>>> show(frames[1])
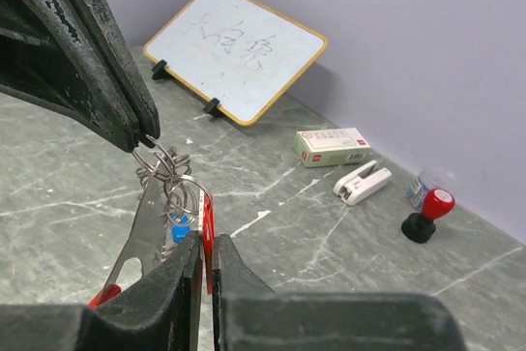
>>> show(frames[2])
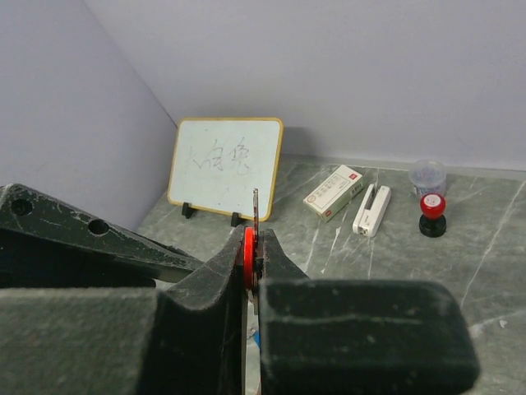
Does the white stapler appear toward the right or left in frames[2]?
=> right
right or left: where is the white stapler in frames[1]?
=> right
